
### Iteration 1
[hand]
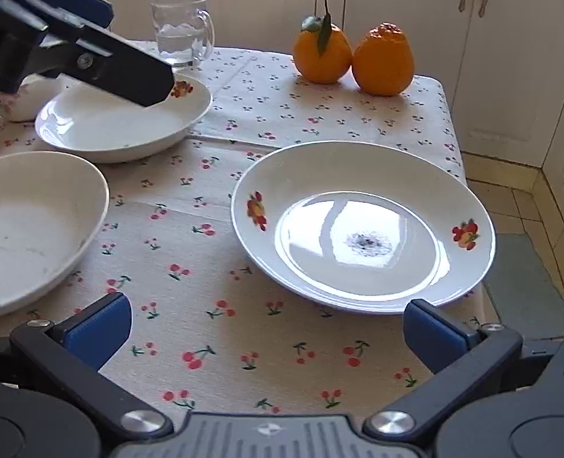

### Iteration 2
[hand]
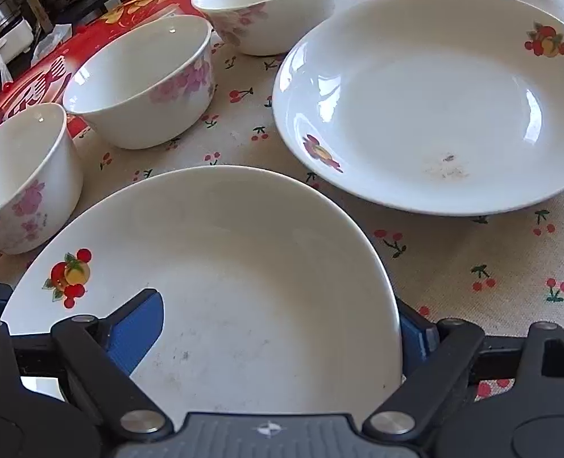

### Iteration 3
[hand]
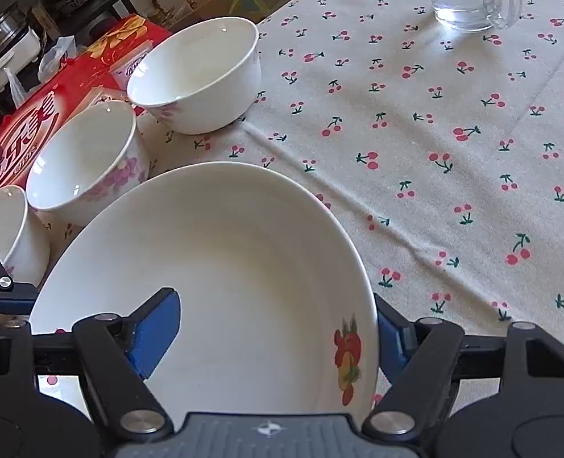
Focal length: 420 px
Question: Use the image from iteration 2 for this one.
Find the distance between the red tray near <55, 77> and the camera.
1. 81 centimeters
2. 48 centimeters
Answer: 2

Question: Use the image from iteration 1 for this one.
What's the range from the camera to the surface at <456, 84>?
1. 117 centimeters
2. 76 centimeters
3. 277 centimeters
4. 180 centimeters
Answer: 1

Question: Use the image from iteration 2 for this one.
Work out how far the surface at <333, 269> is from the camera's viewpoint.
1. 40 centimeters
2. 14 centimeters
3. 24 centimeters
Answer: 2

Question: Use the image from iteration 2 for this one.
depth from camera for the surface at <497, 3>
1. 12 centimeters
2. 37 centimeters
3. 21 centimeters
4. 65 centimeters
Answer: 3

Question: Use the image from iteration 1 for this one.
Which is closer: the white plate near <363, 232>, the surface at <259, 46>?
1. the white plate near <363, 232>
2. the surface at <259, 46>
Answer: 1

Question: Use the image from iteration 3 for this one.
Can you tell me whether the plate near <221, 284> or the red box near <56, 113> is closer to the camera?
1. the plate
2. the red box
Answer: 1

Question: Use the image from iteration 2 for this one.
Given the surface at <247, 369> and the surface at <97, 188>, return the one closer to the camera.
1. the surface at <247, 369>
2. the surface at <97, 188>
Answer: 1

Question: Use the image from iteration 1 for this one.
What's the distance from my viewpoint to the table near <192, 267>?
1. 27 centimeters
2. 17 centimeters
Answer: 1

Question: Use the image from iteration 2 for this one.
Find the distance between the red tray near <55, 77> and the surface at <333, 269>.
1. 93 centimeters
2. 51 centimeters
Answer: 2

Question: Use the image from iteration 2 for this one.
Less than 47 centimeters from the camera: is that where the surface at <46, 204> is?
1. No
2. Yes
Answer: 2

